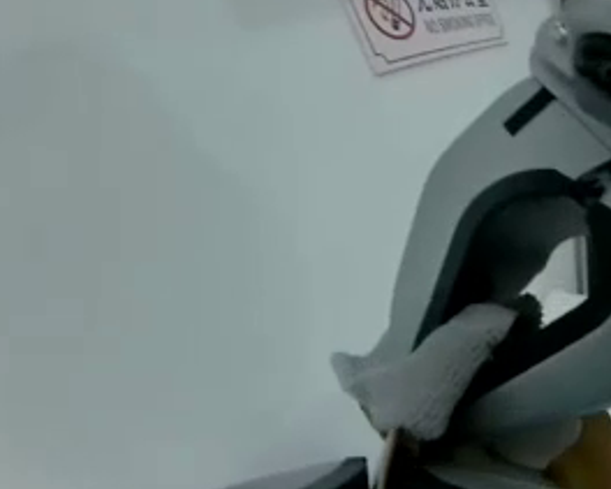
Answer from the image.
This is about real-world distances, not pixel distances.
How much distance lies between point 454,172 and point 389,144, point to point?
229mm
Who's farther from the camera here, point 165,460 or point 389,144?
point 389,144
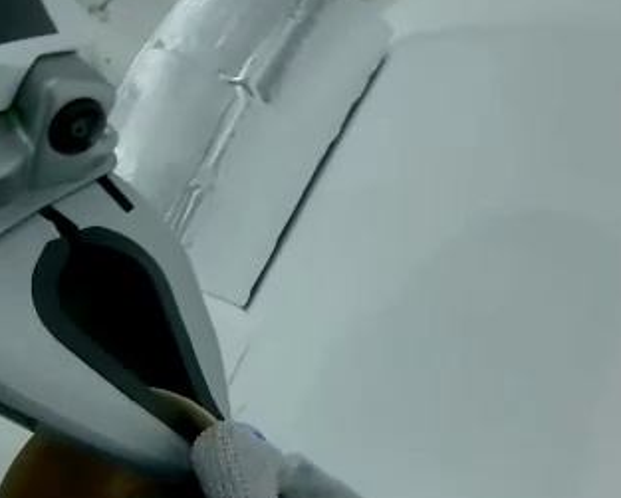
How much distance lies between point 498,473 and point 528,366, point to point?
79mm
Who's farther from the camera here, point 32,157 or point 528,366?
point 528,366
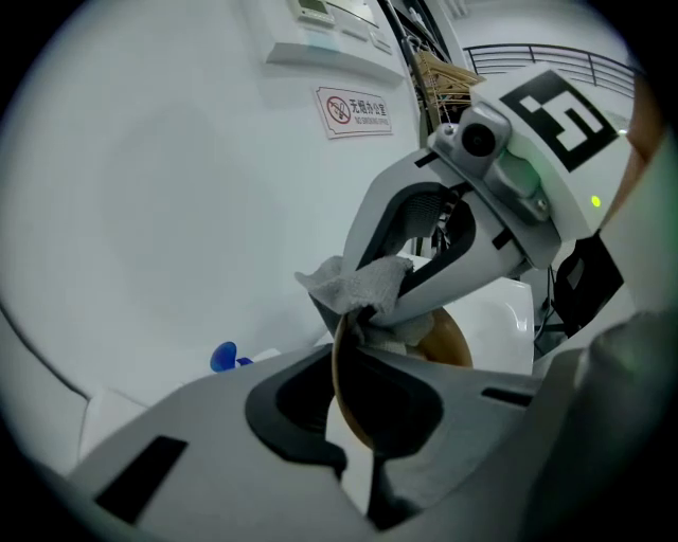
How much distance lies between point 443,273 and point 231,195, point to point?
262mm
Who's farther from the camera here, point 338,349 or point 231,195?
point 231,195
